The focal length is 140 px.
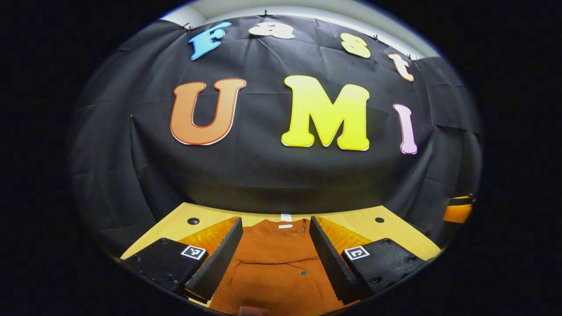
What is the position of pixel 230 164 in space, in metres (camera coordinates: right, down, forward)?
(-0.172, 0.011, 0.473)

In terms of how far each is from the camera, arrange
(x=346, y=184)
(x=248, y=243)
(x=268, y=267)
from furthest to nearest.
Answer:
(x=346, y=184) → (x=248, y=243) → (x=268, y=267)

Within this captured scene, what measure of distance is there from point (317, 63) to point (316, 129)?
0.320m

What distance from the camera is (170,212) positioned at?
0.537 meters

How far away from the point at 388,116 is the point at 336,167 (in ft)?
1.210

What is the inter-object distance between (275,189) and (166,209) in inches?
24.05

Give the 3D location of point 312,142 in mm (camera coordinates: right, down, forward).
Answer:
(112, -73, 467)

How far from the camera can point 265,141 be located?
1.516 feet

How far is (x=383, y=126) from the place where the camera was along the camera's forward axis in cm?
45.4

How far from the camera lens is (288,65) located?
0.411 meters

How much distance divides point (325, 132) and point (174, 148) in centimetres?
57.9

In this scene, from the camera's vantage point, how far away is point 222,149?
1.510ft

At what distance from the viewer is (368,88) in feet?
1.409

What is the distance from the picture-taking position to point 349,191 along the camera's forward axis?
522 millimetres

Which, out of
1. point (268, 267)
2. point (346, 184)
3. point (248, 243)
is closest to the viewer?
point (268, 267)

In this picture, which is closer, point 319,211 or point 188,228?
point 188,228

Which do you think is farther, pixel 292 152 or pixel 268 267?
pixel 292 152

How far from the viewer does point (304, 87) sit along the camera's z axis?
0.428 metres

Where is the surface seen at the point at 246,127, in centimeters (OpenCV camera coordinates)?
(-11.3, -13.1, 45.1)

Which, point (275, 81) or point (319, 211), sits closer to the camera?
point (275, 81)

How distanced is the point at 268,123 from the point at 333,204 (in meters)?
0.456

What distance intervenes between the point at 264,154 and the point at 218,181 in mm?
214

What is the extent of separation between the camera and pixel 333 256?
7.1cm
